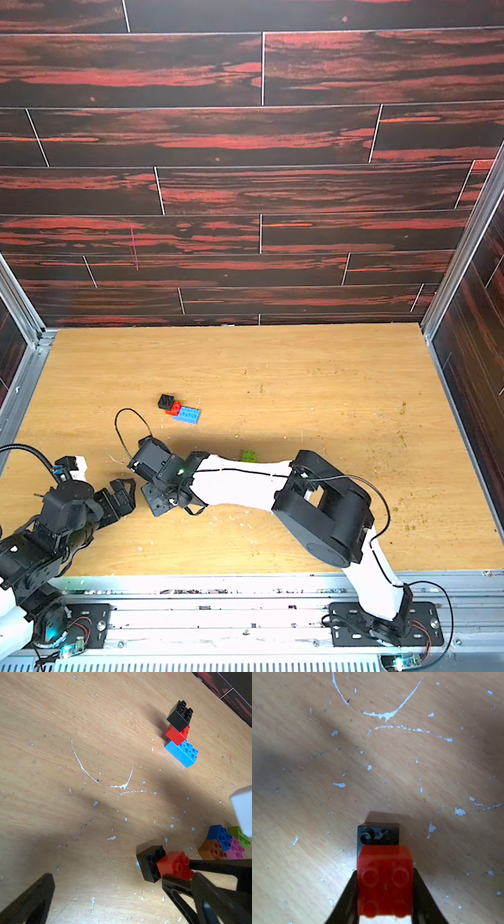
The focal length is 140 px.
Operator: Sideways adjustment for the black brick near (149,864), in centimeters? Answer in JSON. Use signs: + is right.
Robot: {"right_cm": 3.6}
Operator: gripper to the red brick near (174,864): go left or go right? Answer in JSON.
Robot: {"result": "right"}
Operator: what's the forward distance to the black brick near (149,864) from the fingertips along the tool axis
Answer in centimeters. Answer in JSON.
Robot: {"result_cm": 5.5}
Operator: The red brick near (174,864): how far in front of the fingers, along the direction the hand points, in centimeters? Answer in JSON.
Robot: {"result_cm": 4.5}
